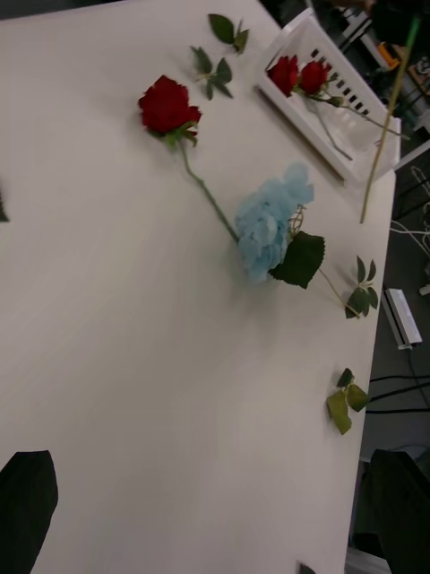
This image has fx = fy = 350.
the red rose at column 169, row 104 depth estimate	469 mm.
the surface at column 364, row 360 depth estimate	598 mm.
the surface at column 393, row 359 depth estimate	2112 mm.
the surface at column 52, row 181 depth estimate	382 mm.
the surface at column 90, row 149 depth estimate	430 mm.
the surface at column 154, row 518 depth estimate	309 mm.
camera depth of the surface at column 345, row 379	523 mm.
